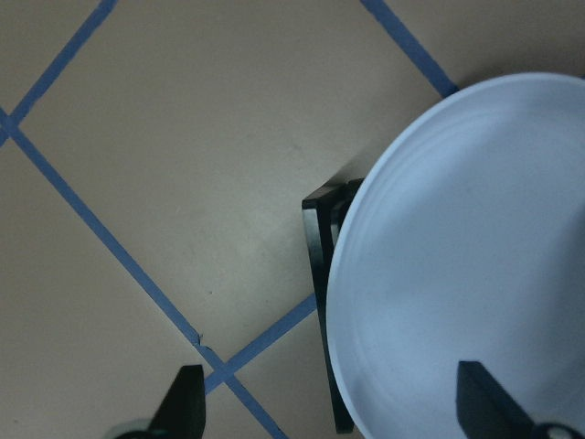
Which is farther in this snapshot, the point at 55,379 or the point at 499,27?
the point at 55,379

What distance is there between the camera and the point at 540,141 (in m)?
0.205

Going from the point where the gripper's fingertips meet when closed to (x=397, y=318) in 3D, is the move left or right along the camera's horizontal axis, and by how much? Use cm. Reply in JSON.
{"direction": "right", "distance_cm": 4.1}

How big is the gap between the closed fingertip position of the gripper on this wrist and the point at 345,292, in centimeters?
4.5

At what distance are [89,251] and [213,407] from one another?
146mm

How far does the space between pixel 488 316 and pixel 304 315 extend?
0.114 metres

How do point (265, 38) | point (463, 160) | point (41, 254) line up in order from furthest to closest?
point (41, 254)
point (265, 38)
point (463, 160)

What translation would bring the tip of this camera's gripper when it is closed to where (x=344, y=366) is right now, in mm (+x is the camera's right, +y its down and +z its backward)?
(10, 9, -35)

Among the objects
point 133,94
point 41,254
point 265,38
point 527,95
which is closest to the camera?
point 527,95

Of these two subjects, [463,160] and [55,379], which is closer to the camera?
[463,160]

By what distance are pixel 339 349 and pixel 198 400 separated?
0.075 m

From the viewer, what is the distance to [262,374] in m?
0.301

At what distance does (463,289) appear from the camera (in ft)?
0.755

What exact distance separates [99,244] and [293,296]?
0.146 m

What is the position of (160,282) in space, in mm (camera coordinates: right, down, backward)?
(-96, 43, -302)

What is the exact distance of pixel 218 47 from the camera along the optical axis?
0.266 m

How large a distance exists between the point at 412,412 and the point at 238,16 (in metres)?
0.248

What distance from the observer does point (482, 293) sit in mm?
231

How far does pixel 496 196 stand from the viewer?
0.219m

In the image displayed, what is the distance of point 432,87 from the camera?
0.814 ft

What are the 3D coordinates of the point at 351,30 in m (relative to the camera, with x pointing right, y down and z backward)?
(0.033, -0.113, -0.250)

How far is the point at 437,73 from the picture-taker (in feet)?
0.808

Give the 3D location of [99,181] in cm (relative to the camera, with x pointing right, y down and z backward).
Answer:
(-13.7, -2.8, -29.7)

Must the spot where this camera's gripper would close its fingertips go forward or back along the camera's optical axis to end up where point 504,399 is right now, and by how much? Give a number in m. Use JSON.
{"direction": "back", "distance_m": 0.042}

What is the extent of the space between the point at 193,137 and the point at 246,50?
0.065 metres

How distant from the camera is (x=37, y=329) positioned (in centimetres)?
32.9

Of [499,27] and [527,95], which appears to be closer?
[527,95]
